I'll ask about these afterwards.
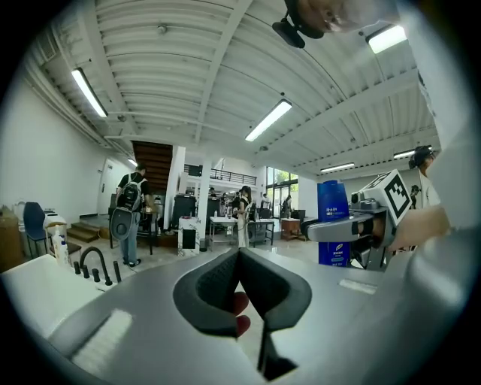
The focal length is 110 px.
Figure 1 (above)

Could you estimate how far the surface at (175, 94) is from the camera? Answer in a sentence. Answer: The range from the camera to the surface at (175, 94) is 4.5 ft.
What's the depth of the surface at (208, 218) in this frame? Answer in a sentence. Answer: In camera coordinates, the surface at (208, 218) has a depth of 9.9 ft.
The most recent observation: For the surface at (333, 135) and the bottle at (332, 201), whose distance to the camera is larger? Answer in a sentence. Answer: Between the bottle at (332, 201) and the surface at (333, 135), the one that lies farther from the camera is the surface at (333, 135).
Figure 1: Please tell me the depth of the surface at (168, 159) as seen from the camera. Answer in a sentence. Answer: Relative to the camera, the surface at (168, 159) sits at a depth of 10.4 ft.
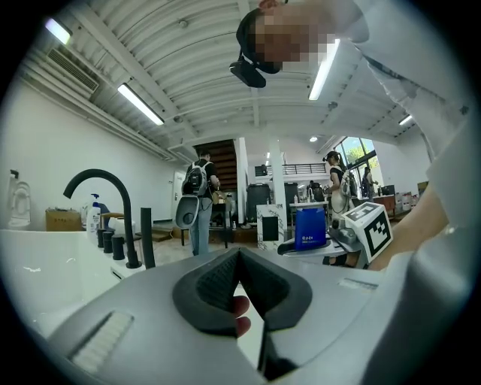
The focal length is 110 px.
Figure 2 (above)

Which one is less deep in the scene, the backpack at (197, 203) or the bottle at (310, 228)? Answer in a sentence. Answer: Of the two, the backpack at (197, 203) and the bottle at (310, 228), the one nearest the camera is the bottle.
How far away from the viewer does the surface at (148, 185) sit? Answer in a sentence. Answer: Seen from the camera, the surface at (148, 185) lies at a depth of 9.5 ft.
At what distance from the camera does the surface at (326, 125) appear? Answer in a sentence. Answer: In this image, the depth of the surface at (326, 125) is roughly 7.6 ft.
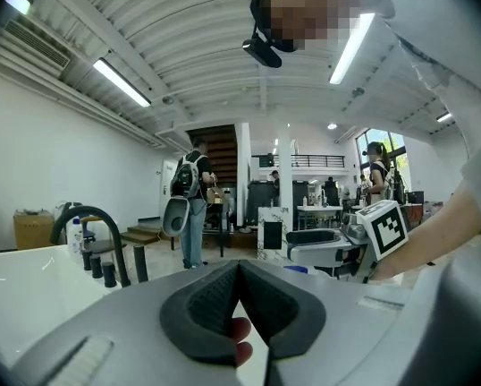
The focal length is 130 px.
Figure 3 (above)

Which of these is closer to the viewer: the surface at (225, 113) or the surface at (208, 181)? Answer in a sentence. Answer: The nearer to the camera, of the surface at (225, 113) and the surface at (208, 181), is the surface at (208, 181).
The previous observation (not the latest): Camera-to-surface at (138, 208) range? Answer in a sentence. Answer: In camera coordinates, the surface at (138, 208) has a depth of 8.2 ft.
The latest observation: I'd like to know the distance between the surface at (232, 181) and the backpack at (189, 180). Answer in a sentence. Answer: The distance separating the surface at (232, 181) and the backpack at (189, 180) is roughly 9.8 ft.
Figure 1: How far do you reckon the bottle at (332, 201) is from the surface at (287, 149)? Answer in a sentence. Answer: The direct distance between the bottle at (332, 201) and the surface at (287, 149) works out to 11.2 ft.
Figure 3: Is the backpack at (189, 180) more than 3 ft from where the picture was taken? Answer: yes
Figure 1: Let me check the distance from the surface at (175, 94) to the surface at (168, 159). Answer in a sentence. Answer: From the surface at (175, 94) to the surface at (168, 159) it is 7.5 ft.
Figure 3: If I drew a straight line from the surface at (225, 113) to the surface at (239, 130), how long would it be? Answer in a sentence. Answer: The segment joining the surface at (225, 113) and the surface at (239, 130) has a length of 1.7 ft.
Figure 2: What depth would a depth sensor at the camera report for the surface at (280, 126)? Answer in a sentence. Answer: In camera coordinates, the surface at (280, 126) has a depth of 8.4 ft.
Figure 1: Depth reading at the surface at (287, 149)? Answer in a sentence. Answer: The distance from the camera to the surface at (287, 149) is 10.1 ft.
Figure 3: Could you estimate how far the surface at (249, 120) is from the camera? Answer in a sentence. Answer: From where the picture was taken, the surface at (249, 120) is about 8.7 ft away.
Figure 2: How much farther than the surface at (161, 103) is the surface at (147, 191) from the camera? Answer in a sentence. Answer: The surface at (147, 191) sits deeper in the scene than the surface at (161, 103), by 4.3 ft.
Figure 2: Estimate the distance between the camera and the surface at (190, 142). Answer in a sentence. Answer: Along the camera's viewing axis, the surface at (190, 142) is 9.5 ft out.
